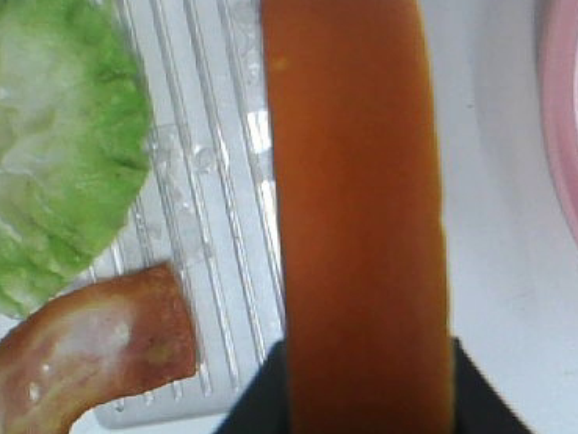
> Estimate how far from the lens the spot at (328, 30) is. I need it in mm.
81
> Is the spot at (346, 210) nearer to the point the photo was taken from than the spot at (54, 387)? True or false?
True
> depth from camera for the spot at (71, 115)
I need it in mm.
266
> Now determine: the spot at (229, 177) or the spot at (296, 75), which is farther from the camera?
spot at (229, 177)
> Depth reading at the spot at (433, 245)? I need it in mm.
79
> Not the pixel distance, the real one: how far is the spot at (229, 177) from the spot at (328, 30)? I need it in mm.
194
